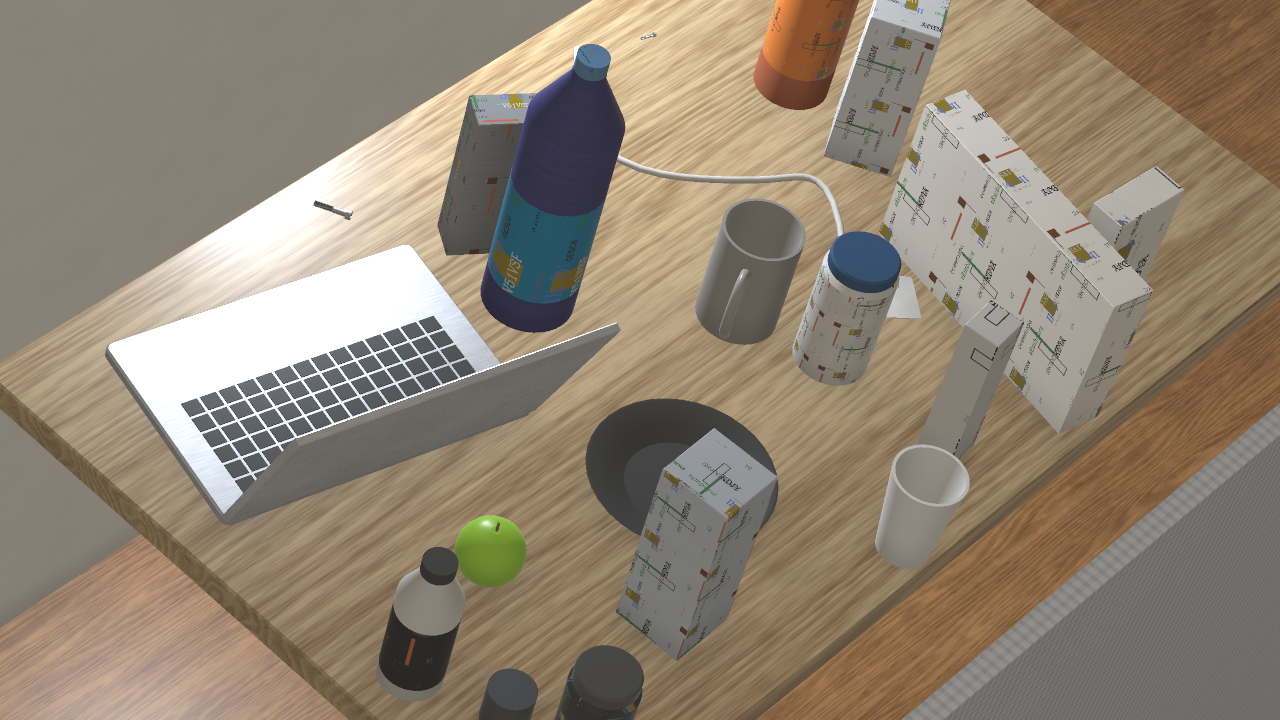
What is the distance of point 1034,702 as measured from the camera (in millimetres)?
3040

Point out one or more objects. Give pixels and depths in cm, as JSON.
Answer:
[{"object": "mug", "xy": [750, 271], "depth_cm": 357.3}, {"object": "cylinder", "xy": [509, 696], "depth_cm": 326.4}]

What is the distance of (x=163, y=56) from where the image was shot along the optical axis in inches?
140.83

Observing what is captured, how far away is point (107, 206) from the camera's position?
12.054 ft

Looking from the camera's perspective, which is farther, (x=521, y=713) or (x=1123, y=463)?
(x=1123, y=463)

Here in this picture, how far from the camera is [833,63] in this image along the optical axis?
384.2 centimetres

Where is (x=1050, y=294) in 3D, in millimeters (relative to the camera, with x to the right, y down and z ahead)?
(375, -60, 3593)

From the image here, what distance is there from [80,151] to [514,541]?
0.568 meters

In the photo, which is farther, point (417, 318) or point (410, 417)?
point (417, 318)

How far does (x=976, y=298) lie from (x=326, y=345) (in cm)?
61.9

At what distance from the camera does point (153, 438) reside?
134.73 inches

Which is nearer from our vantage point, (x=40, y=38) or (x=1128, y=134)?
(x=40, y=38)

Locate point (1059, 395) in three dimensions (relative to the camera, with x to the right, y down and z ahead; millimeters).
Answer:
(387, 33, 3631)

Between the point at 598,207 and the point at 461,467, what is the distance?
262mm

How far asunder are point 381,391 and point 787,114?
59.0 cm

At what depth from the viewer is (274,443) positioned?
3430 millimetres

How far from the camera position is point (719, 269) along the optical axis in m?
3.596

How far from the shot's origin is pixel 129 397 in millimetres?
3447
